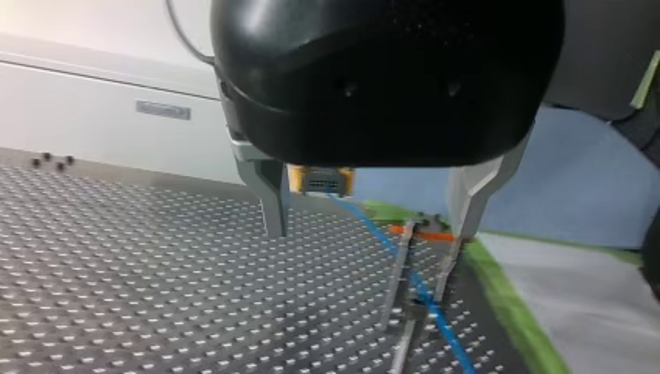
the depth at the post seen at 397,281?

I'd estimate 23.4 cm.

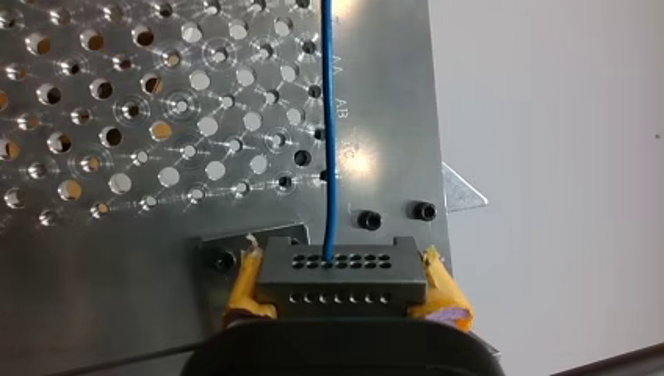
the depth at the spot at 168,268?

I'd estimate 21.3 cm.

